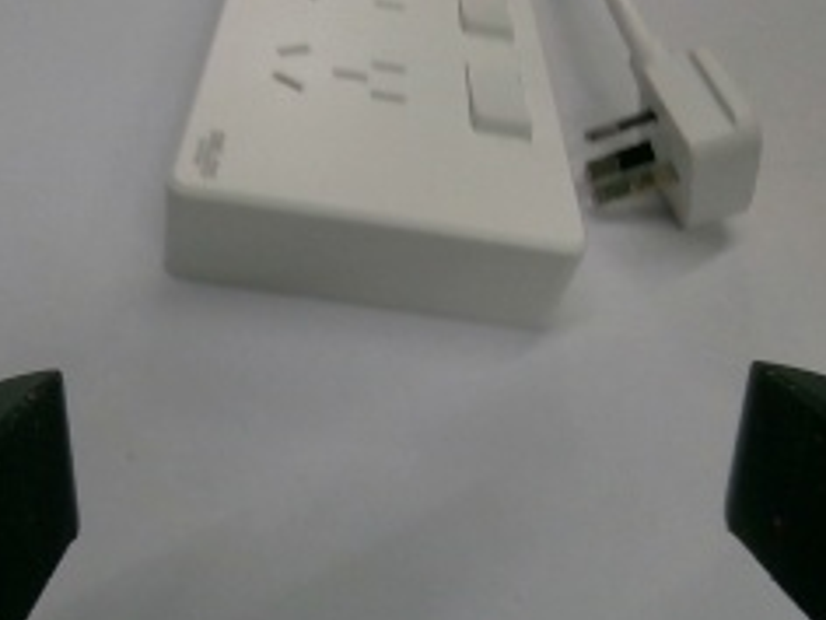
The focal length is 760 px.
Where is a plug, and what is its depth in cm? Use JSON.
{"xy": [694, 159], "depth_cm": 17.4}
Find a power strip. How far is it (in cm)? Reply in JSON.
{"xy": [369, 190], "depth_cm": 15.3}
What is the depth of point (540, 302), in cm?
16.2
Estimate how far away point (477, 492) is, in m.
0.14
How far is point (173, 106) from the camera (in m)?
0.20
